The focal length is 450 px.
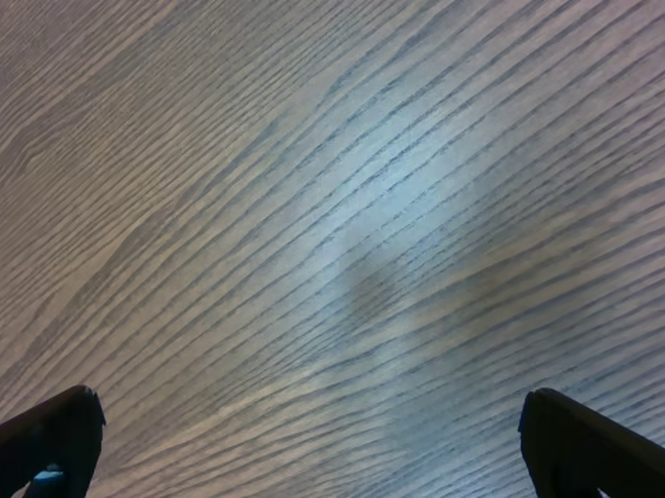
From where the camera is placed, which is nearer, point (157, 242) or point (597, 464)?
point (597, 464)

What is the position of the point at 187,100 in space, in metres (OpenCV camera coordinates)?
(-0.084, -0.086, 0.255)

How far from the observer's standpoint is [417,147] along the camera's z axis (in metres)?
0.23

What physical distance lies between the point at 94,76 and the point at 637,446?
0.31m

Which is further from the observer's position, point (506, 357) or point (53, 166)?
point (53, 166)

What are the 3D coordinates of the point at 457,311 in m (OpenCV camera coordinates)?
(0.062, 0.031, 0.228)

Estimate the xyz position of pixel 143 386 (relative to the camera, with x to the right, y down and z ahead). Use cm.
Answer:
(-11.8, 8.6, 27.5)

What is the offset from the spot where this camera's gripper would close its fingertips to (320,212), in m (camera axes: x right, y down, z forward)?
(-0.002, -0.054, 0.146)

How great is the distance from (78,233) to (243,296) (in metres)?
0.12

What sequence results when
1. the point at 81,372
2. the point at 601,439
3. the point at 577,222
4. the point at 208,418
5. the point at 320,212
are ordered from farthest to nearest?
1. the point at 81,372
2. the point at 208,418
3. the point at 320,212
4. the point at 577,222
5. the point at 601,439

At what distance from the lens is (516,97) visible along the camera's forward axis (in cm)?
21.5

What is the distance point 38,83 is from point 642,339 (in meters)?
0.37

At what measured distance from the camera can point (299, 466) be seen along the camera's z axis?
254mm

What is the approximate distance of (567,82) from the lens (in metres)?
0.21

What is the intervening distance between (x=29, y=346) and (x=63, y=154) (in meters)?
0.13

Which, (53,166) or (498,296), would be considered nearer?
(498,296)

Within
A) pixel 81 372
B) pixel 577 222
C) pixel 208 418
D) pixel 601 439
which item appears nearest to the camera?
pixel 601 439

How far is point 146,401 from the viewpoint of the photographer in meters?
0.28

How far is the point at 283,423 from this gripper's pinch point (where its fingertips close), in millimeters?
174

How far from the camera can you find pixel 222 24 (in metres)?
0.25

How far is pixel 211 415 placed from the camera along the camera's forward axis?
26.5 cm

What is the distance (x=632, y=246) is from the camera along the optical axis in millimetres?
208

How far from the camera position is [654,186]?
0.20 meters

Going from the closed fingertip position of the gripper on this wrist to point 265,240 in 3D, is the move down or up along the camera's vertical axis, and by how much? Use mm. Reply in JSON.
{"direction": "up", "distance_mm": 39}

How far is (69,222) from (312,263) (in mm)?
164

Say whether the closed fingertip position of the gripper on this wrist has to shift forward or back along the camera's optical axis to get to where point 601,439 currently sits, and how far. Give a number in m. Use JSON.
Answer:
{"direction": "back", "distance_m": 0.022}

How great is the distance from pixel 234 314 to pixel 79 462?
0.566 feet
